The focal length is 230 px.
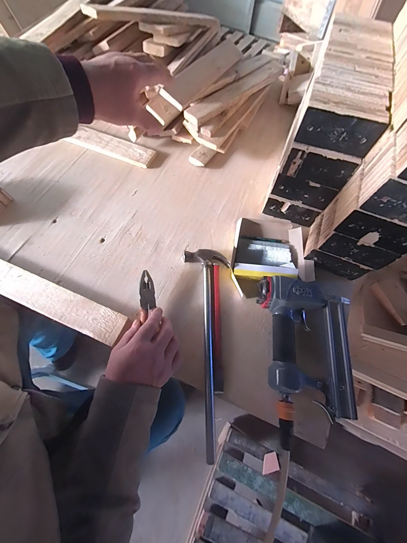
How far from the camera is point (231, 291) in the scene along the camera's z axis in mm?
473

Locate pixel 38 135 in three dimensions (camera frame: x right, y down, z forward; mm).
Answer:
(-212, -174, 291)

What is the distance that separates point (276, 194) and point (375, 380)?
63.3cm

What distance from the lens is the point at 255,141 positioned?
665 millimetres

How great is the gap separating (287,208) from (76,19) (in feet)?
2.128

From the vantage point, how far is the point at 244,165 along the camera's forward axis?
62.3 centimetres

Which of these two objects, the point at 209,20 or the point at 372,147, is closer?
the point at 372,147

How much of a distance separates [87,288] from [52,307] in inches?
2.69

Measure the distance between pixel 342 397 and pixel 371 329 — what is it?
1.441 feet

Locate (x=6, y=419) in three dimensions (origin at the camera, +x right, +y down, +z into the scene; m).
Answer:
(-0.227, 0.171, 0.261)

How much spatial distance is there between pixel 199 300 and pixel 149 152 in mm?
430

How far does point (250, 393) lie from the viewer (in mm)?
400

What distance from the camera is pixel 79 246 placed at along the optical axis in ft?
1.639

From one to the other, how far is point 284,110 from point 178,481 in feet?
4.415

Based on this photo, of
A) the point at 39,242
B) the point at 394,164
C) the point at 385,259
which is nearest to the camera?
the point at 394,164

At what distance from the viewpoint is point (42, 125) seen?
28.0 cm

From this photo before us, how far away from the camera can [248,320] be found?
45.0 cm

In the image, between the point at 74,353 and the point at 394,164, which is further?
the point at 74,353

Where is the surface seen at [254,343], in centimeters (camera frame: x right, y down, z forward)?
(9.7, 13.6, 42.9)

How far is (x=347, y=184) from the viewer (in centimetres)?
41.2

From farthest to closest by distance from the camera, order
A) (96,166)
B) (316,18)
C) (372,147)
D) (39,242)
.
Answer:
1. (316,18)
2. (96,166)
3. (39,242)
4. (372,147)

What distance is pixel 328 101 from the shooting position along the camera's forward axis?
34.8cm
